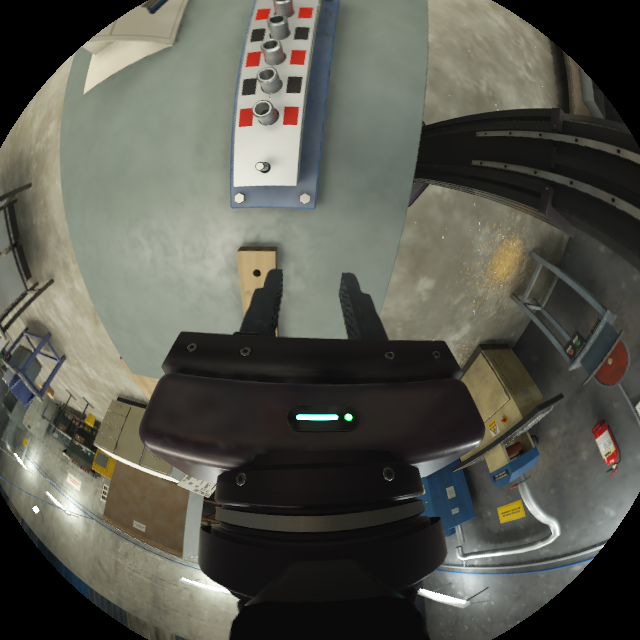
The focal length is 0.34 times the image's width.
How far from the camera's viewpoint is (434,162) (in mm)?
365

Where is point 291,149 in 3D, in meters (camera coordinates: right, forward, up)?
(-0.024, 0.143, 0.142)

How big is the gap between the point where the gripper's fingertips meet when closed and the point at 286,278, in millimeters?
149

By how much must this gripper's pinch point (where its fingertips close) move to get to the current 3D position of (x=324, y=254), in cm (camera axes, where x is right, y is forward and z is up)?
(1.2, 12.1, 5.9)

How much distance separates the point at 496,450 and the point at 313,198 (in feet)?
7.115

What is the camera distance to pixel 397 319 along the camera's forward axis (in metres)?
1.422

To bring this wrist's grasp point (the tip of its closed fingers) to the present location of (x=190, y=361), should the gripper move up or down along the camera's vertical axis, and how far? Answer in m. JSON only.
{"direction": "down", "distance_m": 0.042}

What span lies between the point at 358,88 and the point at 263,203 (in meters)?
0.185

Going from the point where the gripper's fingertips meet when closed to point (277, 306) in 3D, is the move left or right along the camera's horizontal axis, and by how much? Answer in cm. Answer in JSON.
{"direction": "left", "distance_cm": 1.9}

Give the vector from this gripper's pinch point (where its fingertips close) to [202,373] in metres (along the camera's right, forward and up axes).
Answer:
(-0.031, -0.100, -0.045)

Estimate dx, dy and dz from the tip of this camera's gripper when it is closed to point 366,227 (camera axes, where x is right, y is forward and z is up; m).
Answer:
(0.066, 0.099, 0.091)

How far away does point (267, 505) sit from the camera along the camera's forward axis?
3.1cm

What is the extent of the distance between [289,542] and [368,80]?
341 millimetres

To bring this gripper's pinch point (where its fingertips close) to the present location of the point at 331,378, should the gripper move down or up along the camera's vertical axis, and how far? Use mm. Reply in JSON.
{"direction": "down", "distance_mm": 46}

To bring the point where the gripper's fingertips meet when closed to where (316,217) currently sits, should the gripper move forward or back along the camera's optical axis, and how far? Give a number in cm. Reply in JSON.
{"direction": "forward", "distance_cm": 8.9}

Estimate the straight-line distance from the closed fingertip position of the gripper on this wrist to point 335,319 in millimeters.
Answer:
194

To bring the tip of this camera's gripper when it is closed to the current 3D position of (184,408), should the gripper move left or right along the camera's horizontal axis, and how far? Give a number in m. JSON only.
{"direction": "left", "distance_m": 0.032}

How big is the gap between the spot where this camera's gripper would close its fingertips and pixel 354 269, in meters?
0.153

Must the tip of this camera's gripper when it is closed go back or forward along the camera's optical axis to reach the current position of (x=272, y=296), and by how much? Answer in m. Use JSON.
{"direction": "back", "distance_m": 0.038}

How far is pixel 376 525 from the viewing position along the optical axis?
0.028 metres
